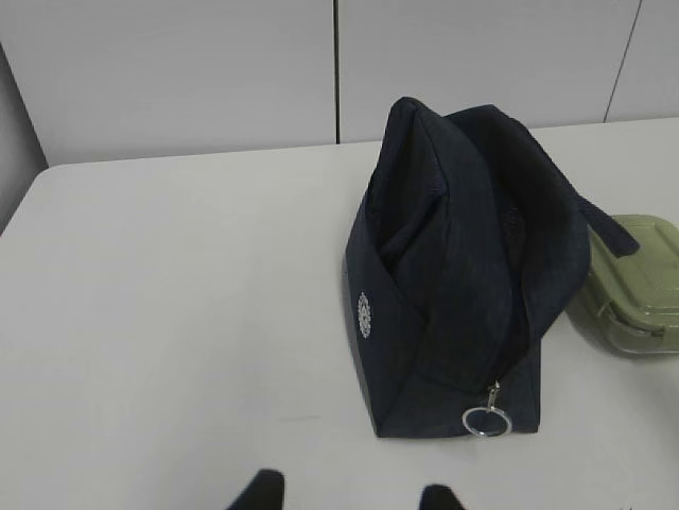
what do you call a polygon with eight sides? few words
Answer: An octagon
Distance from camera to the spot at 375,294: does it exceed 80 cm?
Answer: no
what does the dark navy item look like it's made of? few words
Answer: Woven fabric
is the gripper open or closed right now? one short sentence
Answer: The gripper is open.
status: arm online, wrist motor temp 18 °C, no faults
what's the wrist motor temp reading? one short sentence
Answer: The wrist motor temp is 18 °C.
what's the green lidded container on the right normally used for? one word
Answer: Storage
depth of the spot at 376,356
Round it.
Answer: Roughly 38 cm from the viewpoint.
